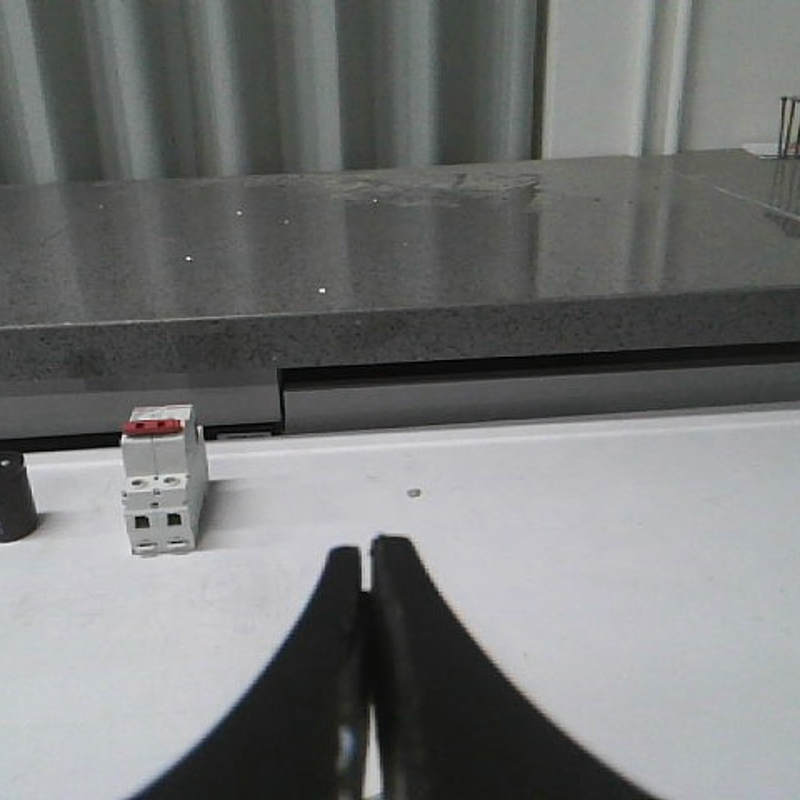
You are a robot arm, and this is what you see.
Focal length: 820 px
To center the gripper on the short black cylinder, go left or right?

left

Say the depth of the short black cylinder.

approximately 0.472 metres

